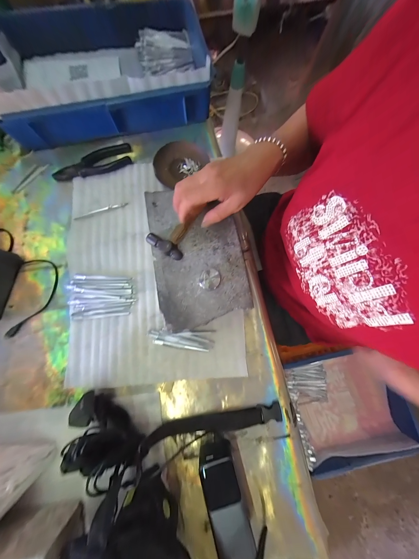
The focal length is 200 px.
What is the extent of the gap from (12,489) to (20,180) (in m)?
0.536

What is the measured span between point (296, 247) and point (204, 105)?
361 millimetres

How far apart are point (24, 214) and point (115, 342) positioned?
1.069 ft

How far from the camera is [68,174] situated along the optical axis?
40.9cm

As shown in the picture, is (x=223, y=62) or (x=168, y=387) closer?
(x=168, y=387)

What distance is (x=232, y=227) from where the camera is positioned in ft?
1.123

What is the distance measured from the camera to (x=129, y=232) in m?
0.400

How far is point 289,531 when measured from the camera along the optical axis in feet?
1.024

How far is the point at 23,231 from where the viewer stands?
393mm

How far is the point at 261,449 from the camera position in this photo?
12.98 inches

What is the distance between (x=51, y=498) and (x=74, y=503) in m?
0.038

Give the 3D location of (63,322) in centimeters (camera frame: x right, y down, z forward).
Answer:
(-26.8, 7.9, 35.8)

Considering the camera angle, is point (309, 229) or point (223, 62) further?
point (223, 62)

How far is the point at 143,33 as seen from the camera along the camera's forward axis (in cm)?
48.5

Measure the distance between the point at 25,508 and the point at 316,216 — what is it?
2.023 ft

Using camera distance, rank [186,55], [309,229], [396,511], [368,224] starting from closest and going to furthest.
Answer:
[368,224] < [309,229] < [186,55] < [396,511]

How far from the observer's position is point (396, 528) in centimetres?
78.6

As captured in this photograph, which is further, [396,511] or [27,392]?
[396,511]

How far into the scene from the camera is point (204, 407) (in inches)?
13.48

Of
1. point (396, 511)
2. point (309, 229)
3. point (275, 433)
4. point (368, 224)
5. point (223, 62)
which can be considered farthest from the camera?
point (223, 62)

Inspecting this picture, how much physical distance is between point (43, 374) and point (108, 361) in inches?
4.67

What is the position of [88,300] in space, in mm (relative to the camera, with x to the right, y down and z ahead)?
(-224, 38, 361)

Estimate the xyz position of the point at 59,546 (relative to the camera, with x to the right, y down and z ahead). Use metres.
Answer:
(-0.199, 0.352, 0.258)
